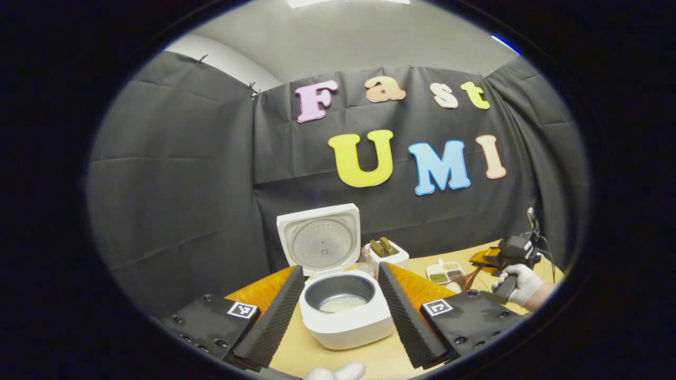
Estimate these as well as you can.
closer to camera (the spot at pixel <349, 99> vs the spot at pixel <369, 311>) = The spot at pixel <369, 311>
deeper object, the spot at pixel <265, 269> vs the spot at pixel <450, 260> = The spot at pixel <265, 269>
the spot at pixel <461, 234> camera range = 0.800 m
